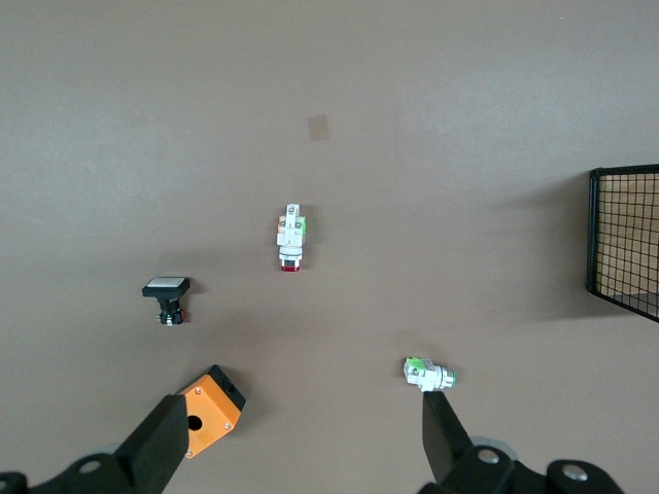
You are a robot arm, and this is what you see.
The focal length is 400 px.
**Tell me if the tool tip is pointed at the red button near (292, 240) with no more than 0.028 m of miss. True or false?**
False.

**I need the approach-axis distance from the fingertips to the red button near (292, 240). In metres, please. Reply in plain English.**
The along-axis distance from the fingertips to the red button near (292, 240) works out to 0.321 m.

